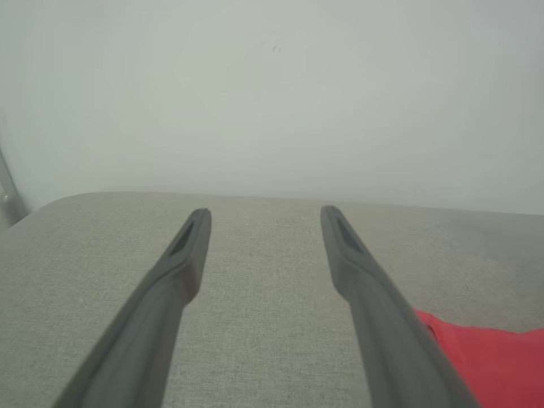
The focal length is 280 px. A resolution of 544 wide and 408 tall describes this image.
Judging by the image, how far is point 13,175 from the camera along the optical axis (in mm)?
728

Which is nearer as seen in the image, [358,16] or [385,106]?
[358,16]

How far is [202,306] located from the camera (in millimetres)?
292

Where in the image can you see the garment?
(506, 369)

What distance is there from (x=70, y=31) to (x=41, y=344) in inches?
23.51

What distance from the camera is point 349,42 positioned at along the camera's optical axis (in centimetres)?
54.8

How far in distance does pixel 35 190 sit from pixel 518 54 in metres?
1.22

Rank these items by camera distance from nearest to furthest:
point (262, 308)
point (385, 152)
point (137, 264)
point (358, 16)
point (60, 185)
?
point (262, 308) < point (137, 264) < point (358, 16) < point (385, 152) < point (60, 185)

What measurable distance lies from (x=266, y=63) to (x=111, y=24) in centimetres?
31.6

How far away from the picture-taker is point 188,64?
575 millimetres

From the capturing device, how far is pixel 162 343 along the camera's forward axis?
65 mm

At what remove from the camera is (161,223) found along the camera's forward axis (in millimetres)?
424

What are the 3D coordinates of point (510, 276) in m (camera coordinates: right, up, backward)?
(0.313, -0.096, -0.351)

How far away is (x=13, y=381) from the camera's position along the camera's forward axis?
0.22m

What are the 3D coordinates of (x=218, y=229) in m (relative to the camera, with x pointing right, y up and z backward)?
(-0.079, -0.037, -0.414)

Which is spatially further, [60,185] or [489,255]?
[60,185]

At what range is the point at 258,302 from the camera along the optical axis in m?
0.30
